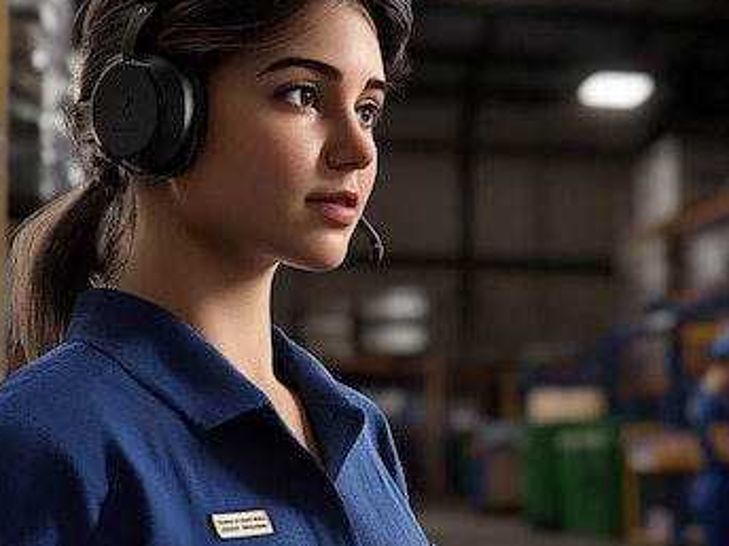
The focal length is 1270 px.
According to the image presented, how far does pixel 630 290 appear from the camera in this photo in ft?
49.2

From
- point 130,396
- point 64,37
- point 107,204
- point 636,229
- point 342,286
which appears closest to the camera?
point 130,396

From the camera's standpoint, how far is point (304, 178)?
1.09 m

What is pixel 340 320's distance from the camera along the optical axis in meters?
18.1

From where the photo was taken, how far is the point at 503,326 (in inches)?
780

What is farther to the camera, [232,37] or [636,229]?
[636,229]

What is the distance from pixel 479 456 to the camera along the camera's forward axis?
16.5 meters

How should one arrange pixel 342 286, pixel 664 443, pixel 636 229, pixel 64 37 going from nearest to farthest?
pixel 64 37 < pixel 664 443 < pixel 636 229 < pixel 342 286

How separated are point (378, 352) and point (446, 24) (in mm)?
4688

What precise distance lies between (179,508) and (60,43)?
11.4 feet

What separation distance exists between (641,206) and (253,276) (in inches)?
530

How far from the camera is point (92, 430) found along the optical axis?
3.15 feet

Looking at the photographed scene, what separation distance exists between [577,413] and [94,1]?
14.1m

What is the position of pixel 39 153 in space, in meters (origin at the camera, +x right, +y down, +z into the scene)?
(-0.96, -0.35, 3.83)

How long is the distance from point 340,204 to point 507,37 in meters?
16.9

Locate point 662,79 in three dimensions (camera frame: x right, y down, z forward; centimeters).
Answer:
(410, -267, 1733)

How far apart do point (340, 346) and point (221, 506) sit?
16985 mm

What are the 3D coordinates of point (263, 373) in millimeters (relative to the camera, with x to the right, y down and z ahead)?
(-96, 96, 1218)

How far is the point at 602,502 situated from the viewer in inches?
498

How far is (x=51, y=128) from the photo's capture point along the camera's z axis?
3.92 metres

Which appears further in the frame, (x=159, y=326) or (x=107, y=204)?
(x=107, y=204)

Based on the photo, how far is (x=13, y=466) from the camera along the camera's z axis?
91 centimetres
